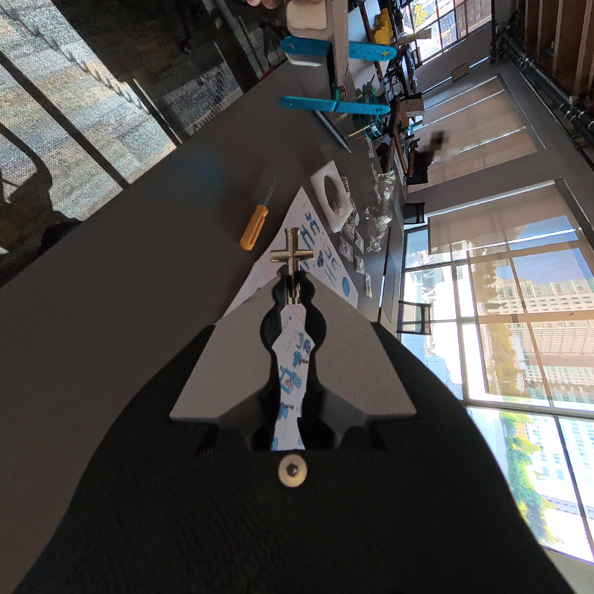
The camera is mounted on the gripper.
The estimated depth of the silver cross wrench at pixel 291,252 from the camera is 14.5 centimeters.
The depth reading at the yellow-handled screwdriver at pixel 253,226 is 30.3 centimeters.
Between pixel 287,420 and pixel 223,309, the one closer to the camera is pixel 223,309.
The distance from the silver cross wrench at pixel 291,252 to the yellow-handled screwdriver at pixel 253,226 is 17.6 centimeters.
